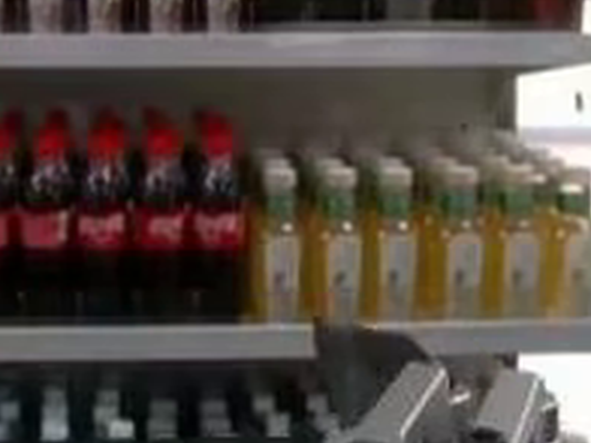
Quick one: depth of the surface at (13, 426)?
4.2 ft
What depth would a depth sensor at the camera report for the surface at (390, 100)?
5.2 ft
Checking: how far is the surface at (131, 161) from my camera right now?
4.1 ft
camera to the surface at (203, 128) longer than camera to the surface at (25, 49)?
yes
